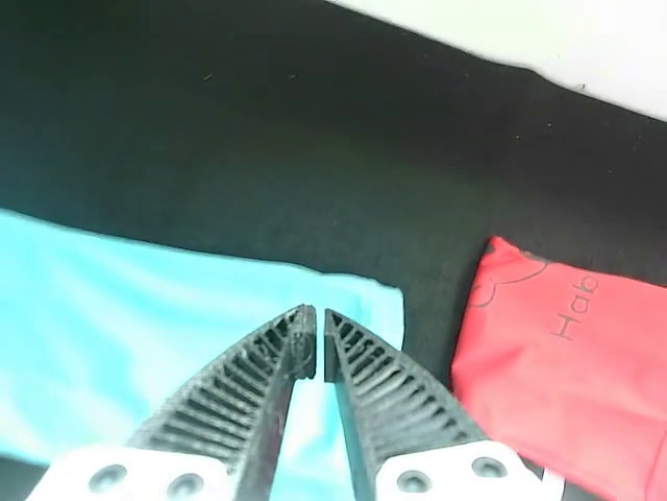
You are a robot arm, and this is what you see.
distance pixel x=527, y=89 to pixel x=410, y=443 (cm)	37.6
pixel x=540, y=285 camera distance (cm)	32.3
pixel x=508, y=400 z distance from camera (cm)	29.2
